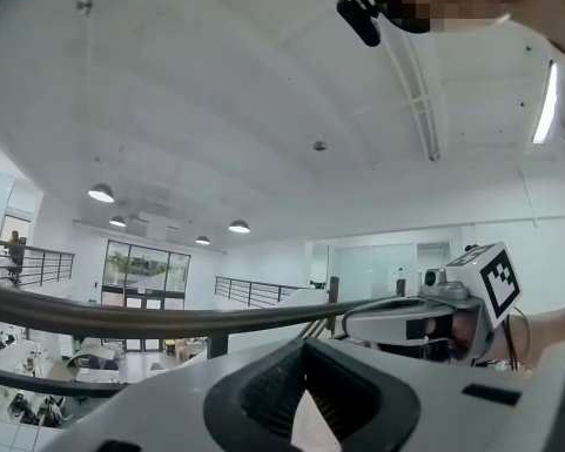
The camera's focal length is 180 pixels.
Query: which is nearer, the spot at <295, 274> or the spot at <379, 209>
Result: The spot at <379, 209>.
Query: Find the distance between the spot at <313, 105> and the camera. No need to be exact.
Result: ~2.3 m.
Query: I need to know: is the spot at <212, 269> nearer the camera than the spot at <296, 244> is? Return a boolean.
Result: False
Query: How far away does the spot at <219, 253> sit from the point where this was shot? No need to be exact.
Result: ~6.8 m.
